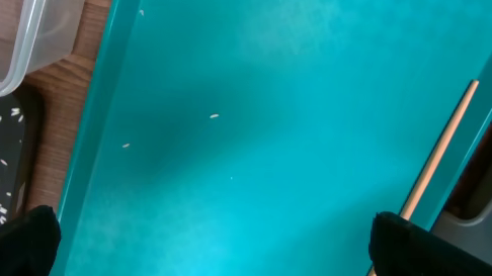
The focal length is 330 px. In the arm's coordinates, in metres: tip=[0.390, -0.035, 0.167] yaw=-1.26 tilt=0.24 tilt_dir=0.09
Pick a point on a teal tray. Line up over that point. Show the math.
Teal tray: at (303, 36)
Spot straight below the gripper: (202, 104)
Error right in the picture ≈ 0.077 m
Error up in the picture ≈ 0.053 m
Picture right, in the arm's axes = (cos(yaw), sin(yaw)) = (cos(-1.26), sin(-1.26)) = (0.306, -0.952)
Picture up, in the arm's axes = (-sin(yaw), cos(yaw)) = (0.952, 0.306)
Move = error right × picture right + error up × picture up = 0.077 × (0.306, -0.952) + 0.053 × (0.952, 0.306) = (0.074, -0.057) m
Target = tip + move = (0.390, -0.035) + (0.074, -0.057) = (0.464, -0.092) m
Length of the move = √(0.074² + (-0.057)²) = 0.093 m
Lined up before the move (within 0.02 m)? 0.093 ≥ 0.02, so no
